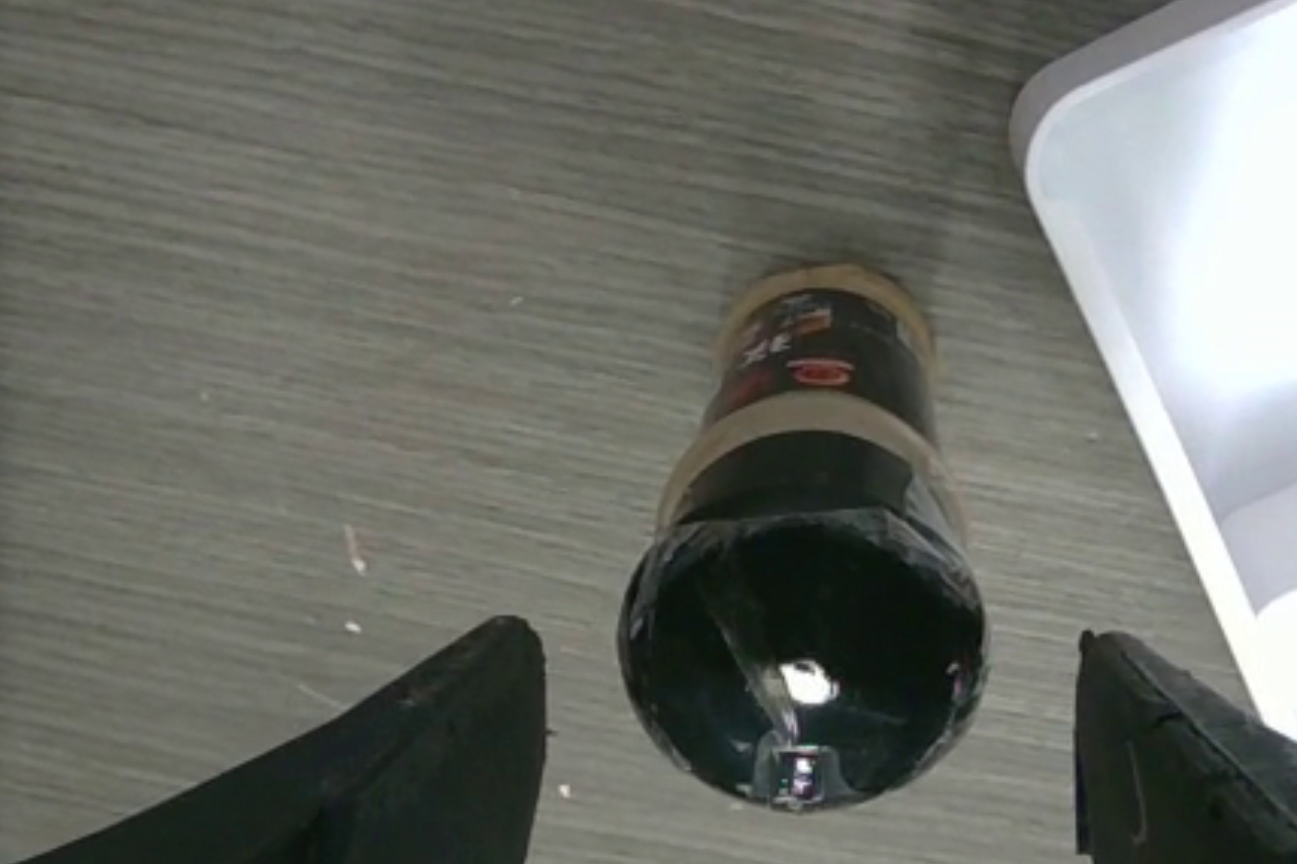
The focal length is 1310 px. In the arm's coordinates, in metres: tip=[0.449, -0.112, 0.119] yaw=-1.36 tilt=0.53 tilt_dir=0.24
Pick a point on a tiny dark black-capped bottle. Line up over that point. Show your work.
Tiny dark black-capped bottle: pixel (804, 619)
Going straight down, the gripper lands at: (804, 646)
Gap right in the picture ≈ 0.000 m
Gap up in the picture ≈ 0.008 m
Picture right, in the arm's axes = (cos(yaw), sin(yaw)) = (cos(-1.36), sin(-1.36)) = (0.209, -0.978)
Picture up, in the arm's axes = (-sin(yaw), cos(yaw)) = (0.978, 0.209)
Move = gap right × picture right + gap up × picture up = 0.000 × (0.209, -0.978) + 0.008 × (0.978, 0.209) = (0.008, 0.002) m
Goal = tip + move = (0.449, -0.112) + (0.008, 0.002) = (0.457, -0.110) m
Distance to move = √(0.008² + 0.002²) = 0.008 m
Already lined up (within 0.02 m)? 0.008 < 0.02, so yes
